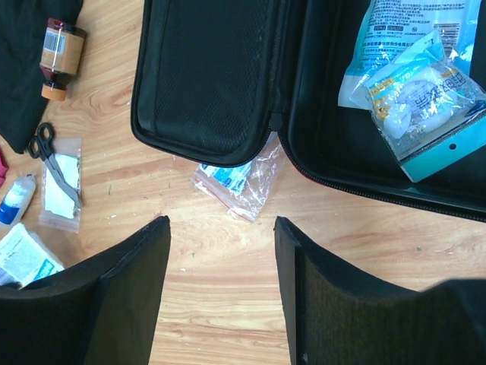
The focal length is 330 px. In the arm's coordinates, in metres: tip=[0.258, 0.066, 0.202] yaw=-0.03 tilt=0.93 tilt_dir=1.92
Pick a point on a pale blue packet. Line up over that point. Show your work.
Pale blue packet: at (440, 118)
Going straight down, the gripper lands at: (316, 196)
Error right in the picture ≈ 0.099 m
Error up in the picture ≈ 0.064 m
Picture right, in the arm's axes = (cos(yaw), sin(yaw)) = (cos(-0.03), sin(-0.03)) = (1.000, -0.030)
Picture up, in the arm's axes = (-sin(yaw), cos(yaw)) = (0.030, 1.000)
Move = error right × picture right + error up × picture up = 0.099 × (1.000, -0.030) + 0.064 × (0.030, 1.000) = (0.101, 0.061) m
New position = tip + move = (0.258, 0.066) + (0.101, 0.061) = (0.359, 0.127) m
Distance to move = √(0.101² + 0.061²) = 0.118 m
Lined up before moving (within 0.02 m)? 0.118 ≥ 0.02, so no
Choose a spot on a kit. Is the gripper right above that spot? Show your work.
Kit: at (243, 62)
Going straight down, the gripper lands at: (316, 196)
Error right in the picture ≈ -0.036 m
Error up in the picture ≈ 0.107 m
Picture right, in the arm's axes = (cos(yaw), sin(yaw)) = (cos(-0.03), sin(-0.03)) = (1.000, -0.030)
Picture up, in the arm's axes = (-sin(yaw), cos(yaw)) = (0.030, 1.000)
Move = error right × picture right + error up × picture up = -0.036 × (1.000, -0.030) + 0.107 × (0.030, 1.000) = (-0.033, 0.108) m
New position = tip + move = (0.258, 0.066) + (-0.033, 0.108) = (0.225, 0.174) m
Distance to move = √((-0.033)² + 0.108²) = 0.113 m
Lined up (within 0.02 m)? 0.113 ≥ 0.02, so no
